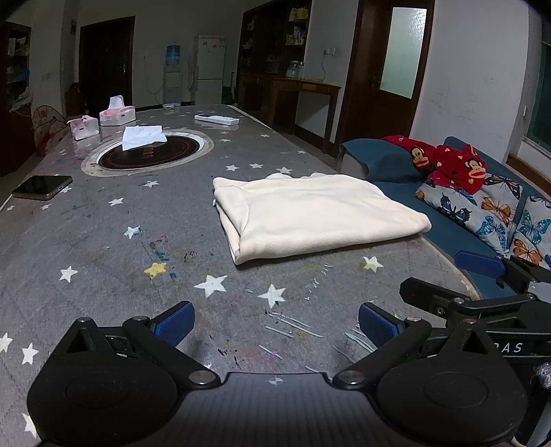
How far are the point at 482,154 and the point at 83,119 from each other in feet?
6.495

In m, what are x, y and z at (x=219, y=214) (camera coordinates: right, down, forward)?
(-0.070, -0.033, 0.305)

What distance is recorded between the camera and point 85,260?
219 millimetres

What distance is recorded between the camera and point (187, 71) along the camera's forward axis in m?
3.703

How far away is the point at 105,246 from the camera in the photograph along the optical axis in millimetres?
241

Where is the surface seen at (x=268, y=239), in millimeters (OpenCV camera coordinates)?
(-8, -2, 239)

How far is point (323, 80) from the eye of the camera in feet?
7.765

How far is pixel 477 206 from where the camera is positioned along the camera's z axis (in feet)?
3.368

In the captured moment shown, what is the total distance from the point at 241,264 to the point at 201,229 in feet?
0.240

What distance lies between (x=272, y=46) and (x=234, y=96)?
1.190 meters

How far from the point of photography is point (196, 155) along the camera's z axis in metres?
0.471

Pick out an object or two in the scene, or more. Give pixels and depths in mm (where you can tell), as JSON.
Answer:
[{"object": "folded cream garment", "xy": [317, 217], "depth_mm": 283}, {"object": "worktop", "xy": [103, 241], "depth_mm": 247}, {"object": "phone", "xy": [42, 187]}]

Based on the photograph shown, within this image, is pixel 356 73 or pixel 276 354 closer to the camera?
pixel 276 354

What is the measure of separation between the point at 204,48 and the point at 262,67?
109.8 cm

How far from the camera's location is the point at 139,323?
0.290 feet

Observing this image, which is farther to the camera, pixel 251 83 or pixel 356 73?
pixel 251 83

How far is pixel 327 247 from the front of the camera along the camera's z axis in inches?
10.46

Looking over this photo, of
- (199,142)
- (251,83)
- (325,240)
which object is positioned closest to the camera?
(325,240)
